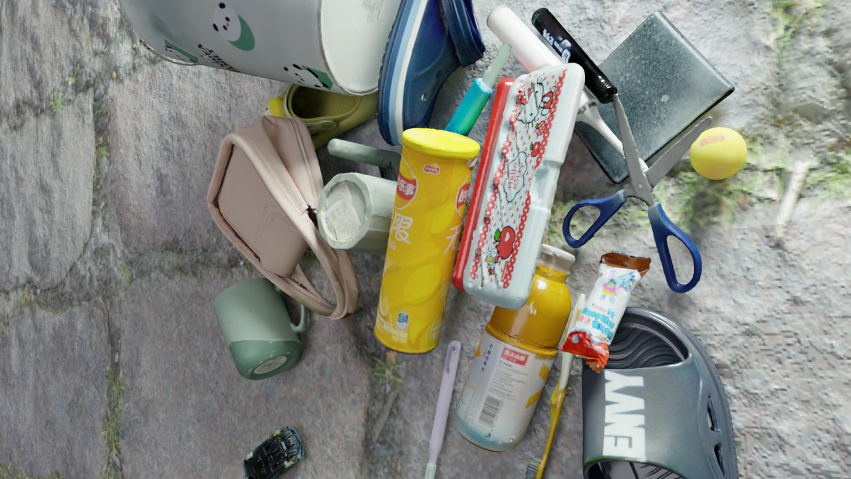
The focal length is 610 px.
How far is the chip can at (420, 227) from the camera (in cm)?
59.2
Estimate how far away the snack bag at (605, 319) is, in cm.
50.0
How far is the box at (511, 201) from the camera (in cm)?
53.6
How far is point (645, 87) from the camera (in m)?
0.52
